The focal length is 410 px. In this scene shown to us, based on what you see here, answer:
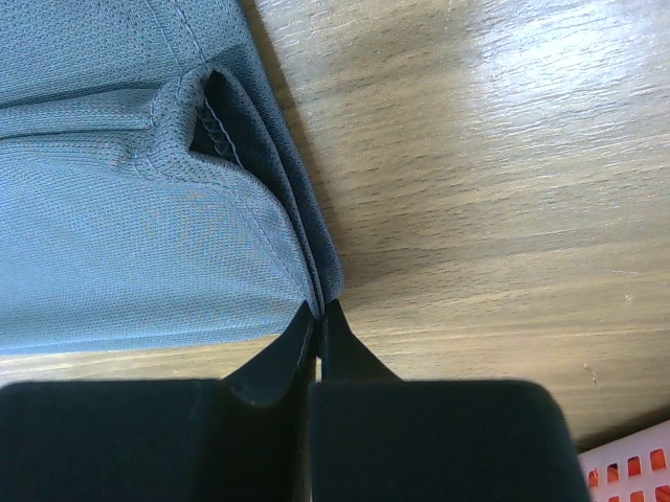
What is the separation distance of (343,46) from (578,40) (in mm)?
47

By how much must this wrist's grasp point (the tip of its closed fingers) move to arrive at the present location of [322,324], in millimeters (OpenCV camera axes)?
(2, 1, -32)

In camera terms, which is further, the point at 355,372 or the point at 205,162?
the point at 205,162

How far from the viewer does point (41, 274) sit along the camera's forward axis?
16.1 cm

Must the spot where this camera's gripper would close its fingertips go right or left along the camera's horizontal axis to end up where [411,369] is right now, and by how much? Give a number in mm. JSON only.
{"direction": "right", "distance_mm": 38}

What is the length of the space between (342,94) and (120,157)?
0.204 ft

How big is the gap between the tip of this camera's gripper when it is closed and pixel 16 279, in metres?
0.128

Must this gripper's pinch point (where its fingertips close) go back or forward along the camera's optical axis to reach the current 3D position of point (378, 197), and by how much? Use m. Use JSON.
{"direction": "back", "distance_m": 0.035}

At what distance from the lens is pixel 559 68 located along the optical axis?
8.4 centimetres

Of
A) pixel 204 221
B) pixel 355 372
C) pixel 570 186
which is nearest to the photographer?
pixel 355 372

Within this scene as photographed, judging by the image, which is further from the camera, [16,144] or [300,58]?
[16,144]

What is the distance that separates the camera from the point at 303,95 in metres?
0.096

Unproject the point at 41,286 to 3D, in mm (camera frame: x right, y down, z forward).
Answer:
(-123, 14, 168)

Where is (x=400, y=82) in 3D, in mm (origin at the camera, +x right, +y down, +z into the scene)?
(14, -38, 91)

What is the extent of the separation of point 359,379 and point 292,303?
0.242 ft

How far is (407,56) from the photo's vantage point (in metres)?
0.087

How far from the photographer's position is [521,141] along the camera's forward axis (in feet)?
0.315

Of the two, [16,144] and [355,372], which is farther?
[16,144]

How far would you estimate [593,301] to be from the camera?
0.130 m

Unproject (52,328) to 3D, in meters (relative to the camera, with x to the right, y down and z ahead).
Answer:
(-0.130, 0.035, 0.185)

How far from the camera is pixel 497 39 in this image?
0.082 m

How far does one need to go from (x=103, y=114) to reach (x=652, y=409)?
0.225 metres

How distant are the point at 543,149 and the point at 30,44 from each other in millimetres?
125

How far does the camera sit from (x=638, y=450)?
6.45 inches

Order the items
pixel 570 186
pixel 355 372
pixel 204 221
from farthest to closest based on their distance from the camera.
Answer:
pixel 204 221 → pixel 570 186 → pixel 355 372

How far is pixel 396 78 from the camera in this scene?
9.0 centimetres

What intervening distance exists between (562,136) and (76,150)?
124 millimetres
